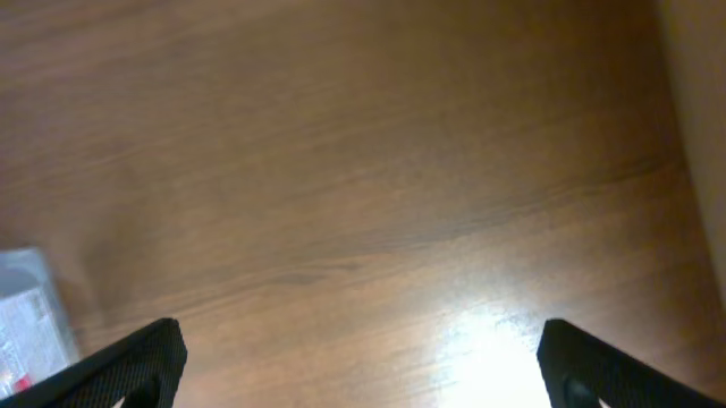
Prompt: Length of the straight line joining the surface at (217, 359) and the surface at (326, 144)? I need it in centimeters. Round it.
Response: approx. 25 cm

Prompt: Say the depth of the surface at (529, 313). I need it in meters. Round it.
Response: approx. 0.40 m

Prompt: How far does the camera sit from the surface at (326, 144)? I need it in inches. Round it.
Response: approx. 15 in

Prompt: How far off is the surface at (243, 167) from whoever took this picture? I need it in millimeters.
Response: approx. 374 mm

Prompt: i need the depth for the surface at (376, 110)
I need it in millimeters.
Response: approx. 377 mm

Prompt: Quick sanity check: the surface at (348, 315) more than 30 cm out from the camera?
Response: yep

